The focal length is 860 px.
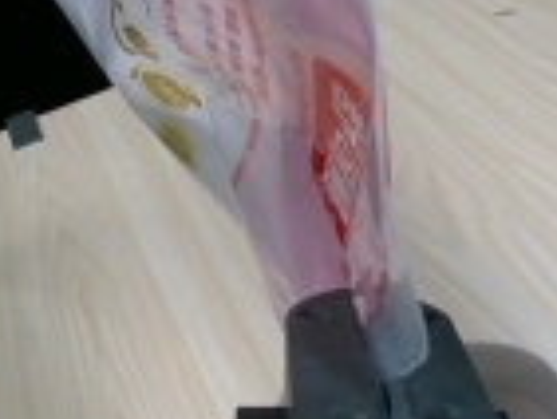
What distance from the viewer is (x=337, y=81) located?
4.24 inches

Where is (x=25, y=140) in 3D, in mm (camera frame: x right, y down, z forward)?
(-168, -45, 581)

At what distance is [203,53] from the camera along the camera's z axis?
147 millimetres

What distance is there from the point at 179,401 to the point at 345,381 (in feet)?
0.91

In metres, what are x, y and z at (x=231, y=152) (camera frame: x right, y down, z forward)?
(-0.008, -0.010, 0.156)

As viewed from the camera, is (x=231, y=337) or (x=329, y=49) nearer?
(x=329, y=49)

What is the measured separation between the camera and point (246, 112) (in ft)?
0.47

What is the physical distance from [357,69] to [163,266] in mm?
344

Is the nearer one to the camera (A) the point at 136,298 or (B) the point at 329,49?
(B) the point at 329,49

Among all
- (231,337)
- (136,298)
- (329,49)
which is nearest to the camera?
(329,49)

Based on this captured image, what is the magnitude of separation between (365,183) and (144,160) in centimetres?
43.2

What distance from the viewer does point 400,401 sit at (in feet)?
0.29

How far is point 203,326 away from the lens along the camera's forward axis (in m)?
0.39

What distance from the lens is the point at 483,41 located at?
542 millimetres

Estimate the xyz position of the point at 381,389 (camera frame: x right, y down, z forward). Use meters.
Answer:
(0.011, 0.019, 0.091)

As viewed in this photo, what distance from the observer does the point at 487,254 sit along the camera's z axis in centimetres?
38.6

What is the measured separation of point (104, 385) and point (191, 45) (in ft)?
0.84

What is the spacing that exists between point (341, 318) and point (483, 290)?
26.5 cm

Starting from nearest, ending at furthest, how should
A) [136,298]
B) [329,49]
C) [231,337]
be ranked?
[329,49], [231,337], [136,298]

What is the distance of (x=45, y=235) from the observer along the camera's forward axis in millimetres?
483

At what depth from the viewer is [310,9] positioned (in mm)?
108

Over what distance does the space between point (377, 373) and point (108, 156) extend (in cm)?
46.3
